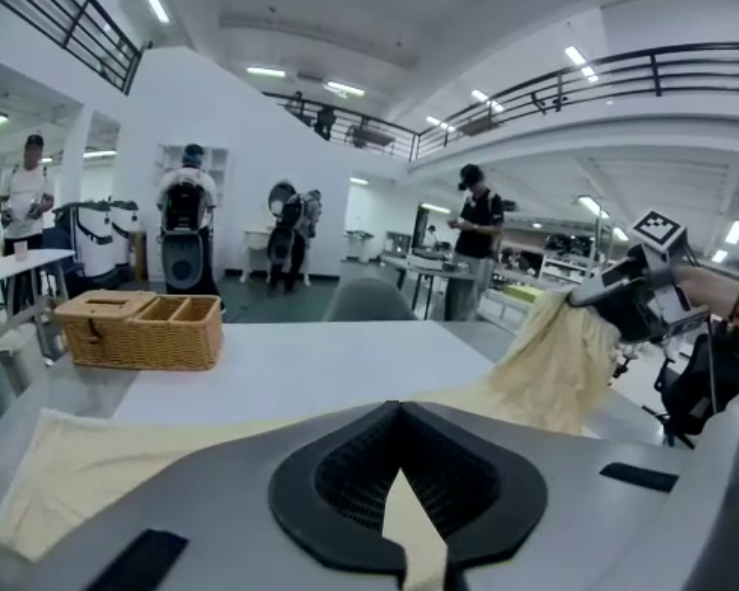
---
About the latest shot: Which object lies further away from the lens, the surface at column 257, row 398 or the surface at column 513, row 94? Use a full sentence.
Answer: Of the surface at column 257, row 398 and the surface at column 513, row 94, the more remote from the camera is the surface at column 513, row 94.
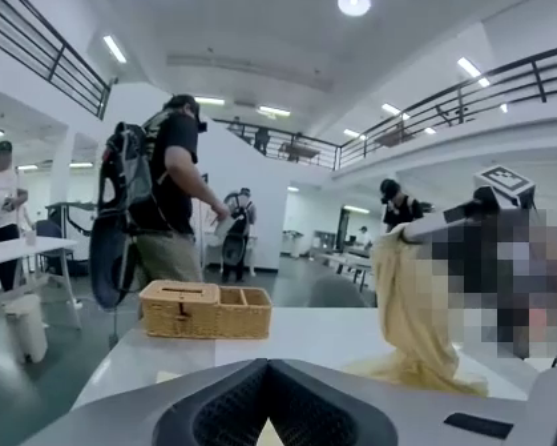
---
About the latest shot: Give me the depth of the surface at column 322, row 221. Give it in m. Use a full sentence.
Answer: From where the picture was taken, the surface at column 322, row 221 is about 6.93 meters away.
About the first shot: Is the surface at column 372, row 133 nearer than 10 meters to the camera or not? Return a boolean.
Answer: true
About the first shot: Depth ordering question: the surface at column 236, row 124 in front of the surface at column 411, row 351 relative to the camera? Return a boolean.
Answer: false
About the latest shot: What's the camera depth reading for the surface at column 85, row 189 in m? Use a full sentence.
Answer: The surface at column 85, row 189 has a depth from the camera of 3.92 meters.
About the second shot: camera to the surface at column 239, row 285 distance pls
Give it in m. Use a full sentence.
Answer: The distance from the camera to the surface at column 239, row 285 is 2.97 meters.
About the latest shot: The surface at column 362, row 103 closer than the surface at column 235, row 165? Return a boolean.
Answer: false
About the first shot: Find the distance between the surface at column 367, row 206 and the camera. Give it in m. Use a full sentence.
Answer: The range from the camera to the surface at column 367, row 206 is 6.15 meters.
